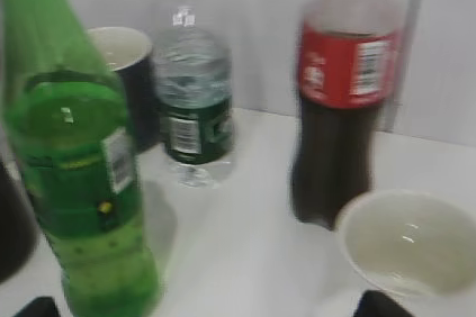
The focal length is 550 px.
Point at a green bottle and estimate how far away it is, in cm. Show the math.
Position in the image: (62, 105)
Opposite edges: (20, 164), (127, 128)
Apparent span = sqrt((127 - 20)**2 + (164 - 128)**2) = 113 px
Actual span ~ 5.2 cm
Distance = focal length * actual span / apparent span = 550 * 5.2 / 113 = 25.3 cm
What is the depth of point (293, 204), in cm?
40.2
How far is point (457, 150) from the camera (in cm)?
45.9
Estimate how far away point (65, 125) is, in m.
0.240
